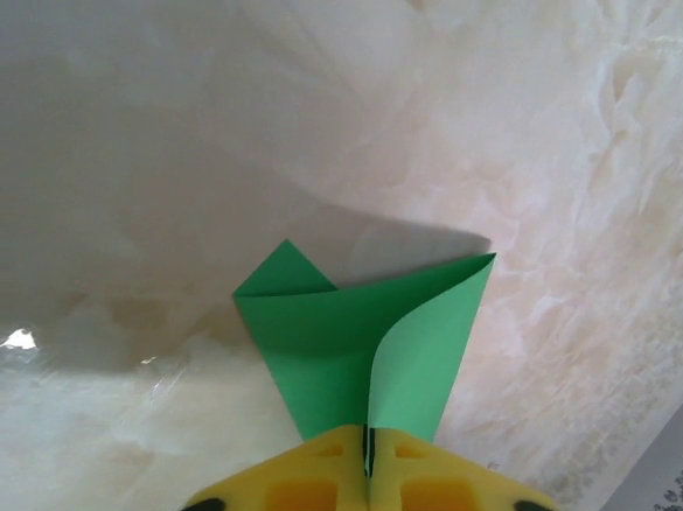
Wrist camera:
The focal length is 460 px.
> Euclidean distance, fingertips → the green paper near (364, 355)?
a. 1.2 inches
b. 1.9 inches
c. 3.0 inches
a.
